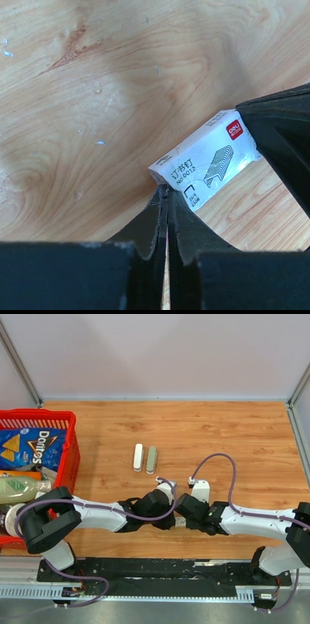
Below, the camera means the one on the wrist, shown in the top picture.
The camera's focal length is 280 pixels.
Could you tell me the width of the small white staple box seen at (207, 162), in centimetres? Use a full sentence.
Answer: A grasp on the small white staple box seen at (207, 162) requires a jaw opening of about 3.2 cm.
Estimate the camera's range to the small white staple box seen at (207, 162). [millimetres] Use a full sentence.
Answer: The depth of the small white staple box seen at (207, 162) is 141 mm.
